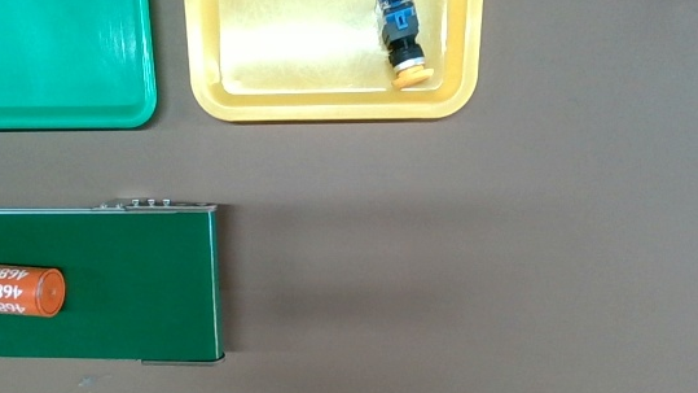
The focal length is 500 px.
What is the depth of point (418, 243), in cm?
52.8
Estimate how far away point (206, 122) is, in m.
0.502
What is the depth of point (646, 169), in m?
0.497
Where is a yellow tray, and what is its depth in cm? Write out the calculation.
Location: (285, 47)
Edges: (188, 35), (479, 35)
Size in the image = 479 − 188 = 291 px
Real size ≈ 26.4 cm
Distance from the camera = focal length × real size / size in the image = 500 × 26.4 / 291 = 45.4 cm
